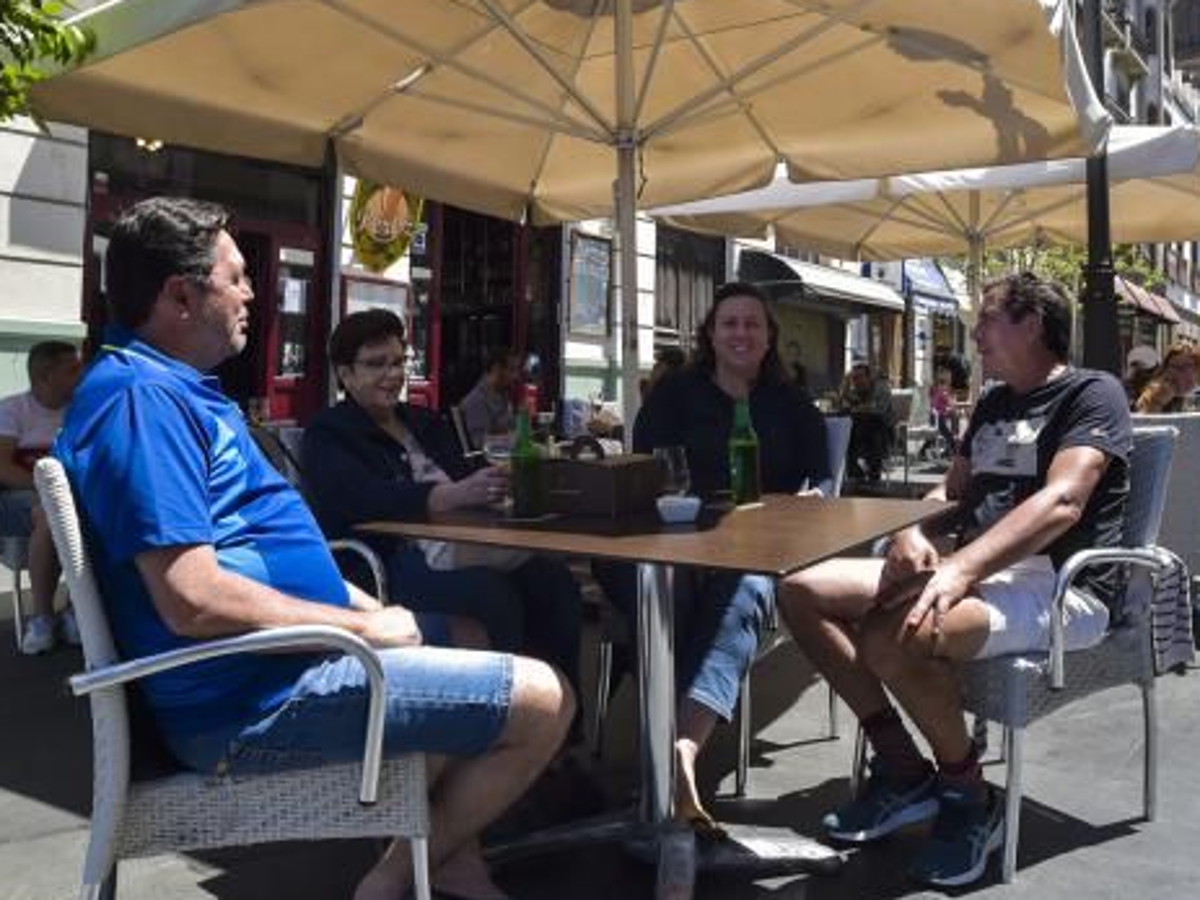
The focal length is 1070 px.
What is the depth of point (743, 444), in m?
3.006
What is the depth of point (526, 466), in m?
2.752
